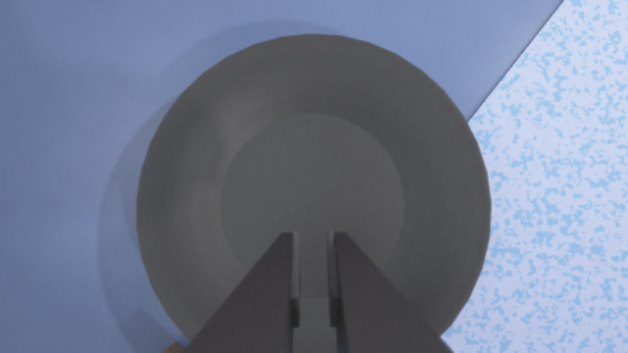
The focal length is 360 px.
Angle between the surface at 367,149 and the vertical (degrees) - 90°
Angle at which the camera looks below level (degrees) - 82°
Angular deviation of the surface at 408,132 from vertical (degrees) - 64°
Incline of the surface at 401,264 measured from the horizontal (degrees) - 24°
